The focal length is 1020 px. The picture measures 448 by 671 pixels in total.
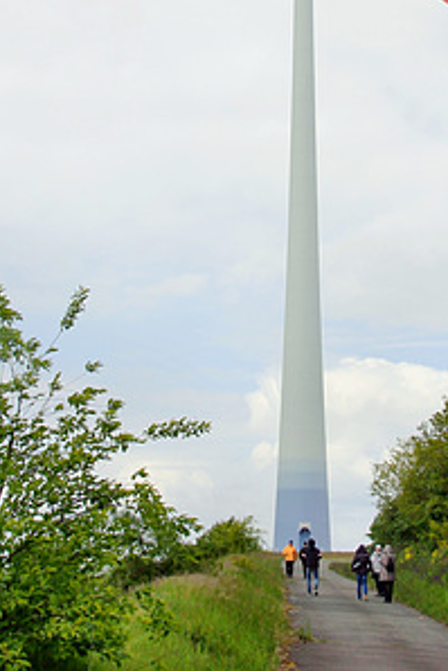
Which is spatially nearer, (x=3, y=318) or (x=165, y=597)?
(x=3, y=318)

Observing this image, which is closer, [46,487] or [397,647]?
[46,487]

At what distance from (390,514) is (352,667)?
3564 cm

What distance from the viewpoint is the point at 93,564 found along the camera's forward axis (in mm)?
8366

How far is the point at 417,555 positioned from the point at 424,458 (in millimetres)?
4403

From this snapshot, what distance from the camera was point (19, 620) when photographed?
316 inches

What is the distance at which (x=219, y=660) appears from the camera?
1295 centimetres

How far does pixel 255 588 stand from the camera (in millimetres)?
24698

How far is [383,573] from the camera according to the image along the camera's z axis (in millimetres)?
31215

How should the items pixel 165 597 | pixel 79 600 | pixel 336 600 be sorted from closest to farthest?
pixel 79 600, pixel 165 597, pixel 336 600

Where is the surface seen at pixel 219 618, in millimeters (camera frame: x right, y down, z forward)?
(-42, 4182, 15873)

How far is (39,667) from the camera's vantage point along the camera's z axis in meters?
8.64

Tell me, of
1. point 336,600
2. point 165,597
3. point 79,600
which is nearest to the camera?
point 79,600

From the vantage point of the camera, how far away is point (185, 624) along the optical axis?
13829mm

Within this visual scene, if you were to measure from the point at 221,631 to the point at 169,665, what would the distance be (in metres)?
3.87

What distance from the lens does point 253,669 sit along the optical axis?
43.9 feet

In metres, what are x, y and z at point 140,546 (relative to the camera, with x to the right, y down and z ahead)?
(-0.67, 1.71, 8.72)

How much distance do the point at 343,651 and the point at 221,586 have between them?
10.9ft

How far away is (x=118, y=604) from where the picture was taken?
26.6 feet

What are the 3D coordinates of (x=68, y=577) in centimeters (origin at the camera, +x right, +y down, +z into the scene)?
(-116, 181, 808)

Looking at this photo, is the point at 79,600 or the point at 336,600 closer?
the point at 79,600

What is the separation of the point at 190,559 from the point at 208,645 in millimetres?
5026

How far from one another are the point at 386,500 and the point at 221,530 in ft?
41.2
